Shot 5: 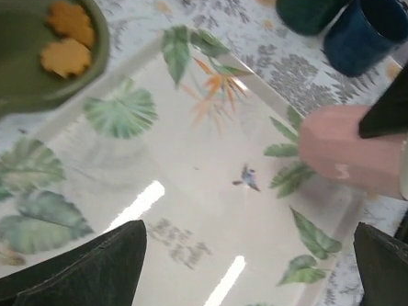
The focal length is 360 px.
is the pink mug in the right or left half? right
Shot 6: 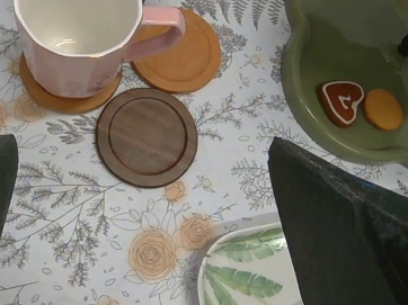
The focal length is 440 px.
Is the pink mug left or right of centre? left
